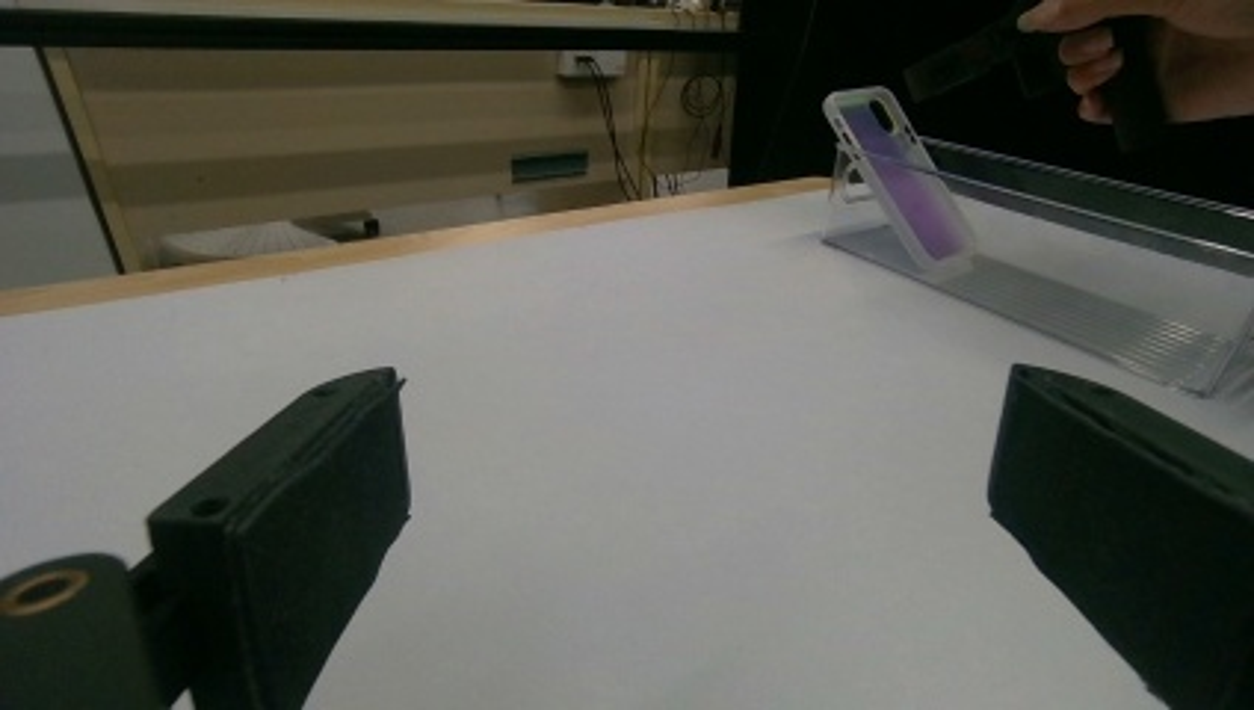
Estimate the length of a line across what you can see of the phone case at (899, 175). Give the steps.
True size ≈ 15.1 cm
Edge pixels: (848, 91), (954, 265)
Size in the image = sqrt((954 - 848)^2 + (265 - 91)^2) = 204 px
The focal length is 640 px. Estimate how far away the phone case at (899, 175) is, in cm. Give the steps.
Distance = focal length * true size / size in the image = 640 * 15.1 / 204 = 47.4 cm
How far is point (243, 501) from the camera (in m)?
0.061
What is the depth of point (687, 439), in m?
0.264
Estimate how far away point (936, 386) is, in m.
0.313
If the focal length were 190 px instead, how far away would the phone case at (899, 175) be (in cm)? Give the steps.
Distance = focal length * true size / size in the image = 190 * 15.1 / 204 = 14.1 cm
